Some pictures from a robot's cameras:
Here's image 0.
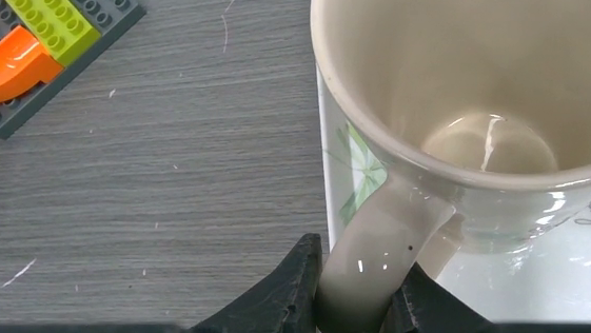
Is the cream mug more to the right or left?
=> right
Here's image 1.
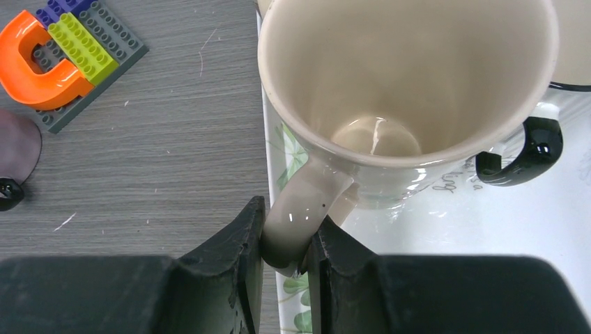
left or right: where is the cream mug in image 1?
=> right
